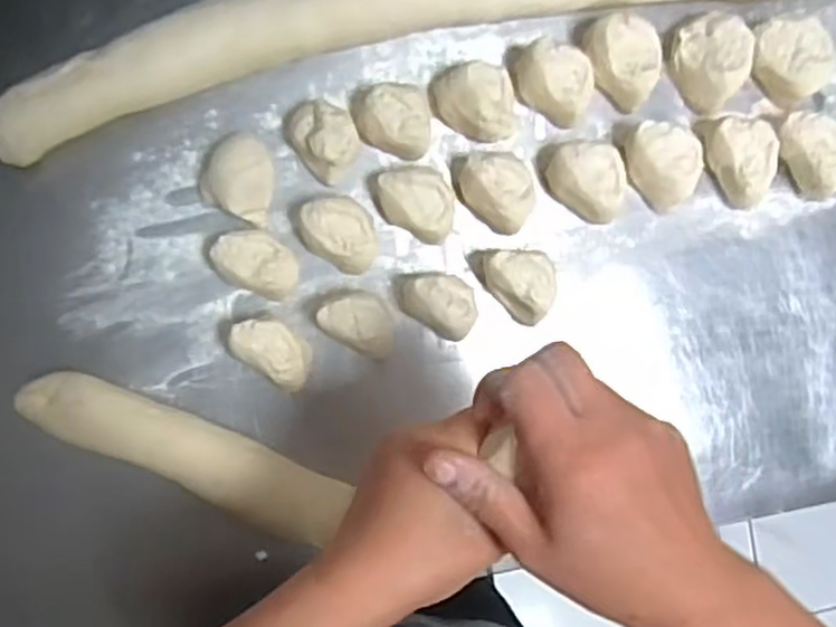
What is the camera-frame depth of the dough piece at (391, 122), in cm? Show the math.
Edge pixels: (353, 120), (433, 120)
True size across the view ≈ 5.0 cm
Apparent size = 433 - 353 = 80 px
Focal length ≈ 810 px
Depth = focal length × true size / apparent size = 810 × 5.0 / 80 = 50.6 cm
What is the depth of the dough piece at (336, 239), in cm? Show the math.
Edge pixels: (297, 234), (376, 234)
True size across the view ≈ 5.1 cm
Apparent size = 376 - 297 = 79 px
Depth = focal length × true size / apparent size = 810 × 5.1 / 79 = 52.3 cm
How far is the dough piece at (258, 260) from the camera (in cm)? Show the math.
Edge pixels: (207, 246), (299, 280)
True size across the view ≈ 6.4 cm
Apparent size = √((299 - 207)² + (280 - 246)²) = 98 px
Depth = focal length × true size / apparent size = 810 × 6.4 / 98 = 52.9 cm
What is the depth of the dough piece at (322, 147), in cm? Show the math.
Edge pixels: (300, 103), (350, 172)
True size across the view ≈ 5.3 cm
Apparent size = √((350 - 300)² + (172 - 103)²) = 85 px
Depth = focal length × true size / apparent size = 810 × 5.3 / 85 = 50.5 cm
